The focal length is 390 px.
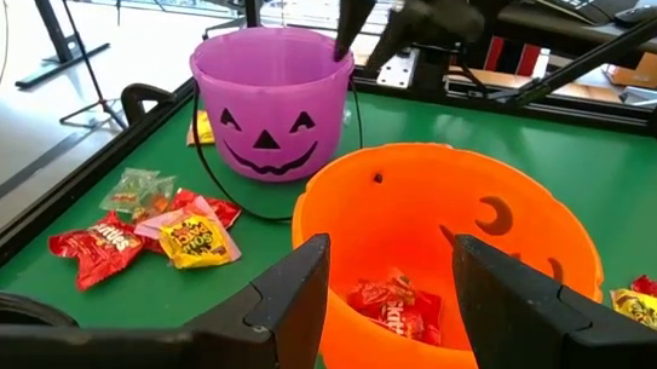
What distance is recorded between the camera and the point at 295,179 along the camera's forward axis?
47.4cm

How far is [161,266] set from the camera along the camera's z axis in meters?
0.370

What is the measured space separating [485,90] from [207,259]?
0.509 meters

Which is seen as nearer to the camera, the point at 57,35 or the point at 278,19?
the point at 57,35

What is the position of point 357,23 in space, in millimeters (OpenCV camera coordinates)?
(29, -158, 384)

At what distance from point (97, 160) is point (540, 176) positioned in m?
0.551

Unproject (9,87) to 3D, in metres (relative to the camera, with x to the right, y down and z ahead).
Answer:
(-1.915, -0.581, 2.397)

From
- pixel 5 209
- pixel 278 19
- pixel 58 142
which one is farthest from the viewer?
pixel 278 19

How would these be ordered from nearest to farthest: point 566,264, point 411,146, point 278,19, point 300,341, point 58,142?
point 300,341 → point 566,264 → point 411,146 → point 58,142 → point 278,19

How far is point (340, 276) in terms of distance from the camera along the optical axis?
32.7 centimetres

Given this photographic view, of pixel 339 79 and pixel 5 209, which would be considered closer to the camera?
pixel 339 79

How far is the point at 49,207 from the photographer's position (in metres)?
0.407

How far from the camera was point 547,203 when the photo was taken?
257 mm

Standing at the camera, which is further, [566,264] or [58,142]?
[58,142]

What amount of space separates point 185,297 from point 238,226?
0.092 meters

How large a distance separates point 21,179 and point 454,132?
196.1 centimetres

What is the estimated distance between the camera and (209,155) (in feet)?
1.662

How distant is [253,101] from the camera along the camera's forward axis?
371 mm

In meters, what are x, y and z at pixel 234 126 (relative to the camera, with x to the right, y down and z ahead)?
(-0.095, -0.059, 0.399)

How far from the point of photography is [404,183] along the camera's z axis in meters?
0.312

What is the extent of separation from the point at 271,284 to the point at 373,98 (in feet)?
1.969

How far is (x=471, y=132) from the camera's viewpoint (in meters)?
0.576

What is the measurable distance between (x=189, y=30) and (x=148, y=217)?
3275mm
